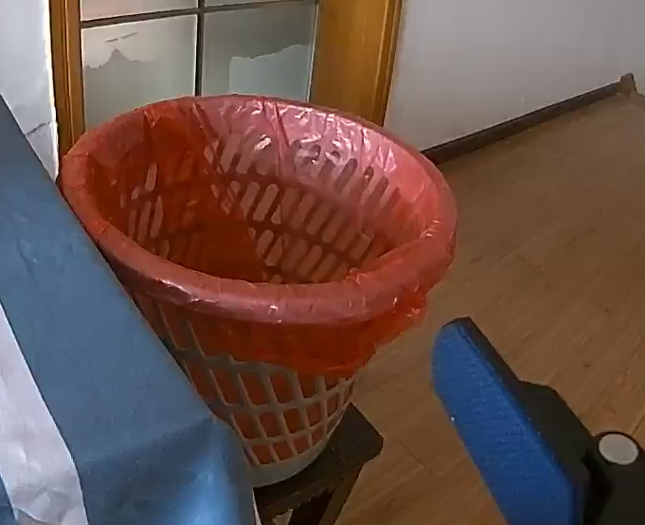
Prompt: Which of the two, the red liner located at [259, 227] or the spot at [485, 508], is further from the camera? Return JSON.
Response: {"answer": "spot at [485, 508]"}

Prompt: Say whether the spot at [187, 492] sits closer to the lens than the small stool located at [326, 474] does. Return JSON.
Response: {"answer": true}

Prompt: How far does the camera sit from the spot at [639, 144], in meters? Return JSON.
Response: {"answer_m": 2.792}

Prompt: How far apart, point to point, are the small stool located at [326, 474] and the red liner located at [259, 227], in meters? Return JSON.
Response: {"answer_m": 0.253}

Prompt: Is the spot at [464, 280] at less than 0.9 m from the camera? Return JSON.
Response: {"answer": false}

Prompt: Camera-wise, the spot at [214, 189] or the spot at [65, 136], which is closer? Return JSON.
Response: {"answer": "spot at [214, 189]"}

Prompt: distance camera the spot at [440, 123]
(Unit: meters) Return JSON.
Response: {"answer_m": 2.076}

